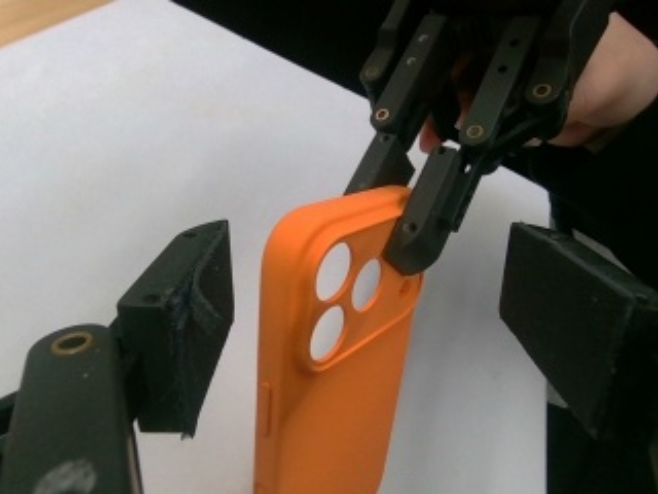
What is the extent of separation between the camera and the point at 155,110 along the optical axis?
1.208 ft

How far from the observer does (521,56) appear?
14.1 centimetres

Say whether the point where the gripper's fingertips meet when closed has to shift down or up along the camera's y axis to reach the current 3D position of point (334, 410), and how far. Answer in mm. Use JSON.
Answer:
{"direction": "down", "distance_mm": 53}

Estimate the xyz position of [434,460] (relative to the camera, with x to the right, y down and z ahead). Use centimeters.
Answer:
(6.1, 12.4, 25.9)

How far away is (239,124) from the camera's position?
0.390 metres

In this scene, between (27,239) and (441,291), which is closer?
(27,239)

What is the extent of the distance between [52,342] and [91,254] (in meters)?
0.227

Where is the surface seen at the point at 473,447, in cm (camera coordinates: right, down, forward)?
(8.8, 12.2, 27.2)

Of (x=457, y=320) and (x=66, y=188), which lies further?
(x=457, y=320)

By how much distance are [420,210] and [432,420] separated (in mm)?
182

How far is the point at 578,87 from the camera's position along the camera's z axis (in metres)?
0.172

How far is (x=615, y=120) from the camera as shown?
21.3 cm

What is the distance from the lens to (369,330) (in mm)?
150

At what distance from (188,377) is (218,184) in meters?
0.277

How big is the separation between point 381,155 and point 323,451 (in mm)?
104

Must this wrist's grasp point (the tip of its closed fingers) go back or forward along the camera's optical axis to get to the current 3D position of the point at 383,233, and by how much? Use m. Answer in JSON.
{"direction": "forward", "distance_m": 0.027}

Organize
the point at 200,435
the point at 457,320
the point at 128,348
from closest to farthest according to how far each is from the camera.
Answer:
the point at 128,348 → the point at 200,435 → the point at 457,320

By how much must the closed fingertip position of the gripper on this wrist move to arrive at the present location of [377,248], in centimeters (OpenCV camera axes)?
(0.7, -0.2, 2.7)

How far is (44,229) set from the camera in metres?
0.271

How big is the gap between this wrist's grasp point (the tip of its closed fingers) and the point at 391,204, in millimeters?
34

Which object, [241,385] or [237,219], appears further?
[237,219]

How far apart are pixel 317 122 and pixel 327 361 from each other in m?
0.330

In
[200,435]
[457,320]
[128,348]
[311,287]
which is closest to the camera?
[128,348]

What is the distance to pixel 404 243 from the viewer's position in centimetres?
13.9

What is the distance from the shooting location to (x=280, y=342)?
0.394 feet

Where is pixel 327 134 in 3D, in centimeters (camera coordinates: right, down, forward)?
(-0.1, -10.5, 42.0)

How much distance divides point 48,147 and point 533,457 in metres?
0.386
